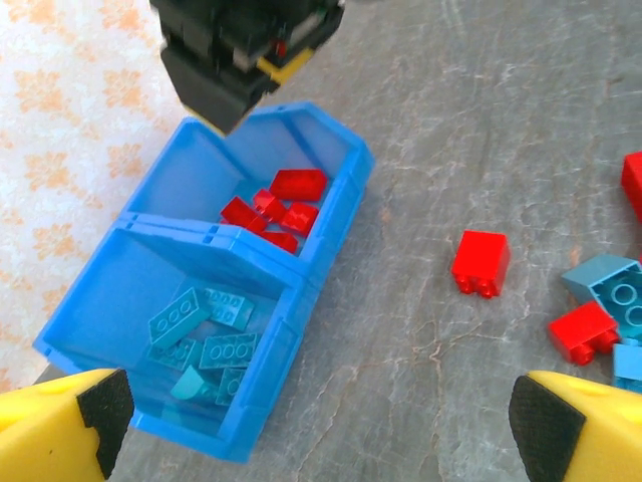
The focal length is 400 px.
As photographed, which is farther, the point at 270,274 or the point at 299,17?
the point at 270,274

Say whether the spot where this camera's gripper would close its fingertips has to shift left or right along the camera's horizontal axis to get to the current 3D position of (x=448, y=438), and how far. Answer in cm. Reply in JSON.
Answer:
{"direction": "right", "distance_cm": 9.1}

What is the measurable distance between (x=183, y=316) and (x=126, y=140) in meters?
0.292

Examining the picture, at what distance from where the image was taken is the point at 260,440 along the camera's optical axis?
0.341 metres

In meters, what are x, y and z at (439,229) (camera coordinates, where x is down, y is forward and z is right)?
(-0.012, 0.362, 0.114)

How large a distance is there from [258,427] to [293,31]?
281 mm

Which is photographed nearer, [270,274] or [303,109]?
[270,274]

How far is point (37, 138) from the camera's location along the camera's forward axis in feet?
1.582

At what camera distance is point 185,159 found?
49.2 cm

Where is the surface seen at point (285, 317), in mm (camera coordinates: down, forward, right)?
(62, 326, -25)

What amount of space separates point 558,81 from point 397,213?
201 millimetres

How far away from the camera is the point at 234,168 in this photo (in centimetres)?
53.9

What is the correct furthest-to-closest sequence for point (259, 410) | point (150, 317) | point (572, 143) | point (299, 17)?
point (150, 317), point (572, 143), point (259, 410), point (299, 17)

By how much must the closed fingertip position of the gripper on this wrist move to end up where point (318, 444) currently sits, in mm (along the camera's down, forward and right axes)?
(127, 221, 1)

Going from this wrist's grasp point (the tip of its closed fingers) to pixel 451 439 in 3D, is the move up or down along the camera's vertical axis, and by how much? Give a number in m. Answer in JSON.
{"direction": "down", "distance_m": 0.102}

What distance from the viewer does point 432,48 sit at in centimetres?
50.5

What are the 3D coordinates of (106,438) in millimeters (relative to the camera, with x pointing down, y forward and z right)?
(42, 84, -45)

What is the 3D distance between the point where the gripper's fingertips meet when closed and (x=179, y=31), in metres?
0.192

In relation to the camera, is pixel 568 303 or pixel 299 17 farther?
pixel 568 303

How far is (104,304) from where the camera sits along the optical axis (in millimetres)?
429

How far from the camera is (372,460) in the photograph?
289mm

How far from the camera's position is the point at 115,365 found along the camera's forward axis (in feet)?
1.430

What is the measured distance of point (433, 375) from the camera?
299 mm

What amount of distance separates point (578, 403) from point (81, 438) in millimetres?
94

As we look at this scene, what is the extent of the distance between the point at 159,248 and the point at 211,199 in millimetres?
117

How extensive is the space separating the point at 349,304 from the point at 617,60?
0.335 metres

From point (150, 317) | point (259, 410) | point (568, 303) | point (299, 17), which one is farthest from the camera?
point (150, 317)
